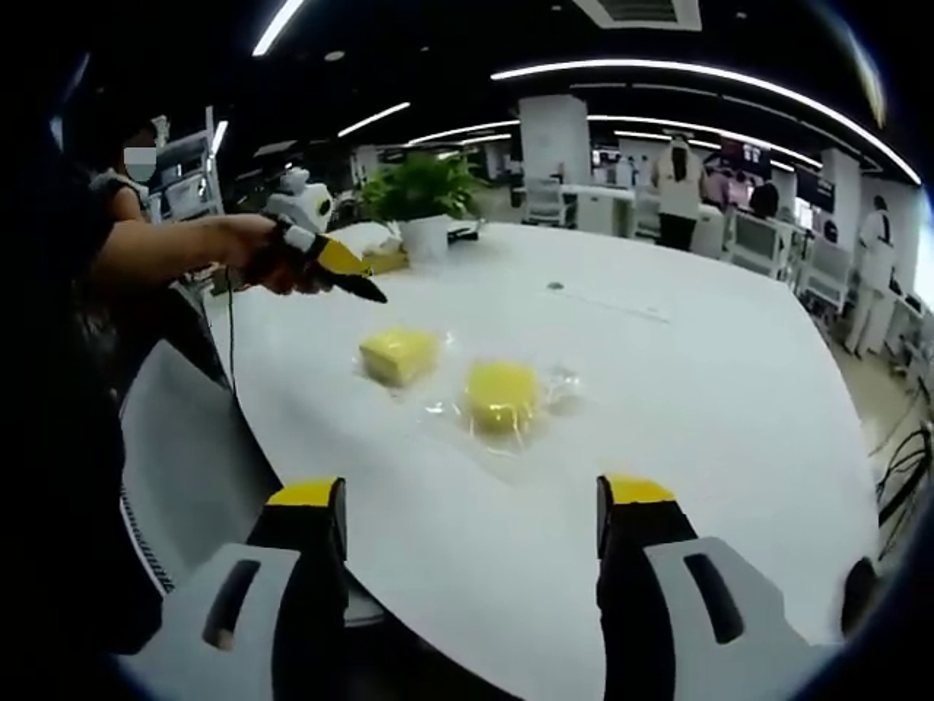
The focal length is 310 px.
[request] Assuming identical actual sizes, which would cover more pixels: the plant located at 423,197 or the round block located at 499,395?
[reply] the round block
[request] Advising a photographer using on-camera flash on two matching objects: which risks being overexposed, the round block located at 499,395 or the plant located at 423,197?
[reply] the round block
